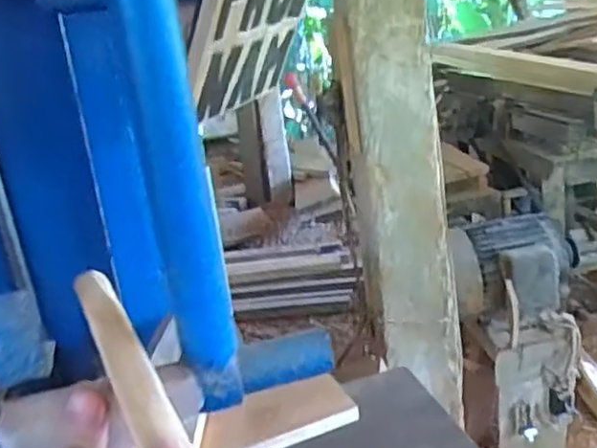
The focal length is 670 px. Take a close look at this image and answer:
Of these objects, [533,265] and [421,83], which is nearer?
[421,83]

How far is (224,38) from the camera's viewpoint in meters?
0.505

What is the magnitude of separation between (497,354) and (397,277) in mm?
353

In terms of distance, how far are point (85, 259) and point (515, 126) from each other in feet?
3.946

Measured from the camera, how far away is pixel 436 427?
636mm

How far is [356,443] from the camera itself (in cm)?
66.4

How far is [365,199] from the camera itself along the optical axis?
1.180 meters

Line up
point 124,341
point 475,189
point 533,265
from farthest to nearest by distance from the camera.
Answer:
point 475,189
point 533,265
point 124,341

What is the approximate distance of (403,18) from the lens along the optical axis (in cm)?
105.7

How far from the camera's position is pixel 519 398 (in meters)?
1.380

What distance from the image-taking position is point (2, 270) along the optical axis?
32.88 inches

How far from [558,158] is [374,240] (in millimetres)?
648

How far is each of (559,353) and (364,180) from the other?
1.985 ft

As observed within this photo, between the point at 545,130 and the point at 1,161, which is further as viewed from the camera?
the point at 545,130

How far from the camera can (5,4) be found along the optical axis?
75.1cm

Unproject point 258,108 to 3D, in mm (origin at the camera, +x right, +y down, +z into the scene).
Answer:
(-168, -492, 2850)

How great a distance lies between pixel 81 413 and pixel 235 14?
0.995ft

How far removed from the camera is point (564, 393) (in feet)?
4.592

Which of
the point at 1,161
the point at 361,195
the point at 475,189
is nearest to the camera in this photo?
the point at 1,161

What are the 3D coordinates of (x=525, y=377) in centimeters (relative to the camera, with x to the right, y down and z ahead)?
(47.5, 32.1, 137.4)

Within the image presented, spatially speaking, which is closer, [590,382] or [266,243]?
[590,382]

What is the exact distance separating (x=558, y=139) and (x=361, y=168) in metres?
0.712

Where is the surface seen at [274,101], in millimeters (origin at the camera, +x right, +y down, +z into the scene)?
(-102, -515, 2814)
